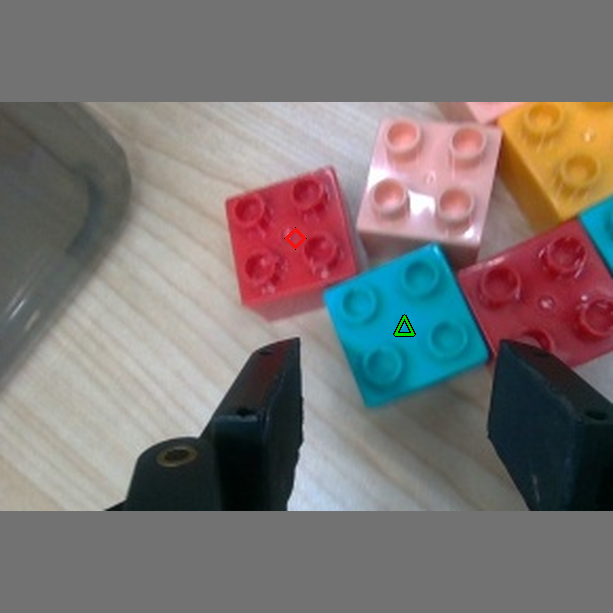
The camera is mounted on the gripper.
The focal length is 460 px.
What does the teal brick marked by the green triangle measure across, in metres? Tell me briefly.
roughly 0.031 m
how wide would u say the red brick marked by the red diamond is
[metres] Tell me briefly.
Something like 0.031 m.
